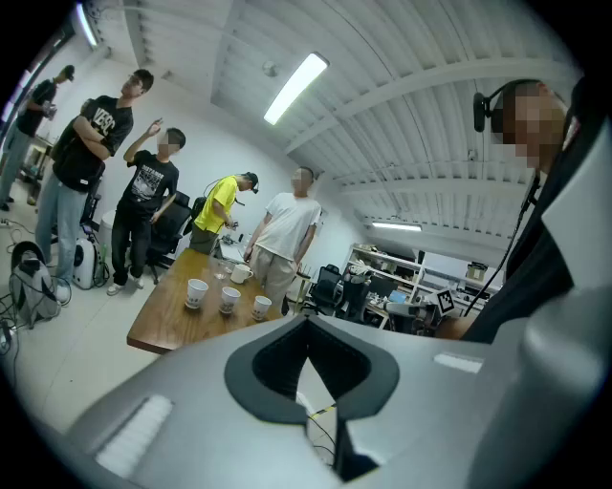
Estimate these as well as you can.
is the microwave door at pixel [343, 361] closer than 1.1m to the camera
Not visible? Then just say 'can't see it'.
can't see it
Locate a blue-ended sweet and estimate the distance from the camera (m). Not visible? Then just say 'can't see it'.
can't see it
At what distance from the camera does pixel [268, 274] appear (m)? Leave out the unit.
1.28
